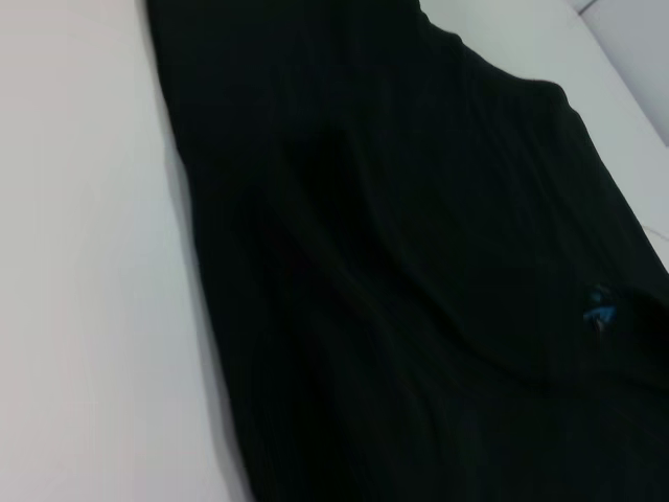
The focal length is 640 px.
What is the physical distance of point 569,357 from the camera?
35.8 centimetres

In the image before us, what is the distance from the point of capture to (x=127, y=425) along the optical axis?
175 mm

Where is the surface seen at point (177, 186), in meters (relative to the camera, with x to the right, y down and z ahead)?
(-0.056, -0.025, 0.238)

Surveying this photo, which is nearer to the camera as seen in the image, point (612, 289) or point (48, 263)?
point (48, 263)

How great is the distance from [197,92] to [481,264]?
0.179 metres

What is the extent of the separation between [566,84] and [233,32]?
54.3 centimetres

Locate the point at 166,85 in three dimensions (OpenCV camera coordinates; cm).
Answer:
(-6.7, -7.0, 26.6)

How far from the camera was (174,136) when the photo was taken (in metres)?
0.252

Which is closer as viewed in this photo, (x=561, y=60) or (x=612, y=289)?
(x=612, y=289)

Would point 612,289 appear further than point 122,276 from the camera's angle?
Yes

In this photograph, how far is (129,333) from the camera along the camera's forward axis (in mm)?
191

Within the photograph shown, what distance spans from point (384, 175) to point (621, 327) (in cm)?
21.3

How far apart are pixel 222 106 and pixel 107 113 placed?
57 millimetres

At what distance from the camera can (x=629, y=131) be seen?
2.728 feet

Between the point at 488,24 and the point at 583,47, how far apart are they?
345 millimetres

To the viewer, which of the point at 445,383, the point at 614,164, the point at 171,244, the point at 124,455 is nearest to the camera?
the point at 124,455

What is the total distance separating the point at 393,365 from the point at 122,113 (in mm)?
141

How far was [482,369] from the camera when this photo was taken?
0.296 metres

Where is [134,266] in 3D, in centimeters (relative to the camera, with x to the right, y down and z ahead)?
(-6.2, 0.4, 20.6)

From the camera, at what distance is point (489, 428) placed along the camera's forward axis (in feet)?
0.900

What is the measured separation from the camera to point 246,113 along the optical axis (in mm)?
287

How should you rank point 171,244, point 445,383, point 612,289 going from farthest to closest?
point 612,289, point 445,383, point 171,244

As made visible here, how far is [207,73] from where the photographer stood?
287 millimetres
